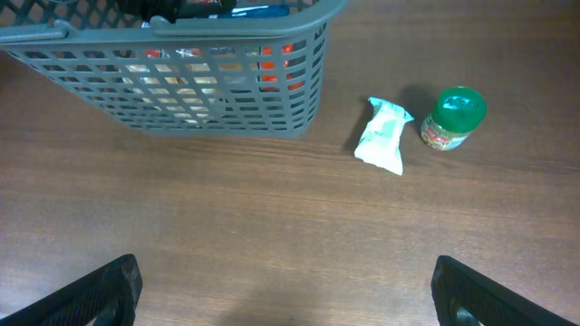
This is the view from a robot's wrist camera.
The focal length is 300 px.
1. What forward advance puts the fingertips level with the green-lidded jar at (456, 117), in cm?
Roughly 32.4 cm ahead of the tips.
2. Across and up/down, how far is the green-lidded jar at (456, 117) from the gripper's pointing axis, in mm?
Move 232 mm right and 40 mm down.
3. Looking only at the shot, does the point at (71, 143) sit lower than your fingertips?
No.
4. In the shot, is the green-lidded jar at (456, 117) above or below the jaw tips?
The green-lidded jar at (456, 117) appears above the jaw tips in the shot.
